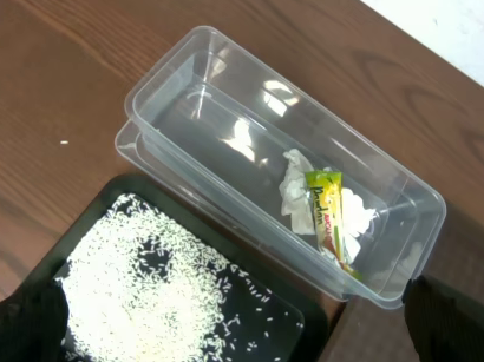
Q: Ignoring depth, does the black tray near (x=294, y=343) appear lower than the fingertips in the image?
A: Yes.
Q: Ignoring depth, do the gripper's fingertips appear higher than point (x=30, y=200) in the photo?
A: No.
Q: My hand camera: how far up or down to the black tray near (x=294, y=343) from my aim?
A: In the gripper frame, the vertical correction needed to align with the black tray is 282 mm down.
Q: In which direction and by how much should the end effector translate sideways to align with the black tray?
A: The sideways correction needed to align the end effector with the black tray is 66 mm to the right.
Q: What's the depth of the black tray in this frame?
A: Looking through the camera, the black tray is about 409 mm away.
